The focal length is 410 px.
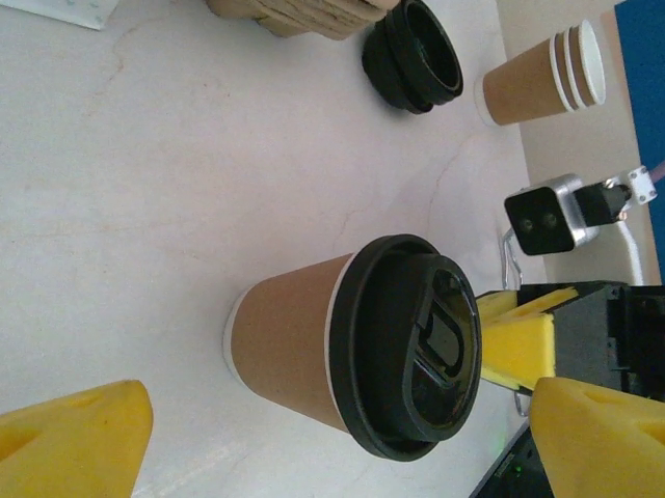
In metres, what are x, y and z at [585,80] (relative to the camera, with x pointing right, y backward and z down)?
(0.251, -0.402, -0.167)

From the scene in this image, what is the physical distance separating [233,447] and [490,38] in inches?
22.75

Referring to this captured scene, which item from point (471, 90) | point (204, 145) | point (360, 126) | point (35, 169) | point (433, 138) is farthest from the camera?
point (471, 90)

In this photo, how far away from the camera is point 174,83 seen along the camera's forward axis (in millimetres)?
208

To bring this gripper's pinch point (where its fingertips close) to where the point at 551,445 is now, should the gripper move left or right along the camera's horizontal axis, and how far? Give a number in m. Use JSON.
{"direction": "right", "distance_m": 0.045}

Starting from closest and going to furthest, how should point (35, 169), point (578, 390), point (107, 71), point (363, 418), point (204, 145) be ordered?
point (578, 390) < point (363, 418) < point (35, 169) < point (107, 71) < point (204, 145)

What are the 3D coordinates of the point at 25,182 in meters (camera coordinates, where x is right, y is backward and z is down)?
(-0.120, -0.158, -0.026)

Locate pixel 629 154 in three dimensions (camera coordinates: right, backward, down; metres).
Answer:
(0.412, -0.563, -0.132)

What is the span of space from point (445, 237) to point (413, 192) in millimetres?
62

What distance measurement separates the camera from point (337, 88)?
30.2 centimetres

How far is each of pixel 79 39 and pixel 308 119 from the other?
0.136 meters

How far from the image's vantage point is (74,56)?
17.6 centimetres

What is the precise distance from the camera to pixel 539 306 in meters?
0.199

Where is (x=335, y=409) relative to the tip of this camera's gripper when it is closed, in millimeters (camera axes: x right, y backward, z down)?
(-1, -48, 21)

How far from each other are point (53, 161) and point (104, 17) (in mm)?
68

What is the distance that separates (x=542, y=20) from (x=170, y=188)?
65.0 cm

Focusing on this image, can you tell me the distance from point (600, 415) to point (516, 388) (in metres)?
0.159

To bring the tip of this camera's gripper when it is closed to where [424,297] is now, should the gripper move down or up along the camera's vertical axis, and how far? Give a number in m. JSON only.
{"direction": "up", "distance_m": 0.018}

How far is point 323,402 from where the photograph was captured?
146 mm

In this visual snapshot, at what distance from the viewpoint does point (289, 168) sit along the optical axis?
0.258 m

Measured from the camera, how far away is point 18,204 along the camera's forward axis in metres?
0.156

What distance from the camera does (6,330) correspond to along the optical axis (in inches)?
5.85

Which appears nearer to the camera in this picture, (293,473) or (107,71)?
(107,71)

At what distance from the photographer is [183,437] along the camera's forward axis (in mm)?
190

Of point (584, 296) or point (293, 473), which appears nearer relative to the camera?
point (584, 296)

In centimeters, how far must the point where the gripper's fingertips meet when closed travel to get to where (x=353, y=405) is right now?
4.2

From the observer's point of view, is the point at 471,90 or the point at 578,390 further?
the point at 471,90
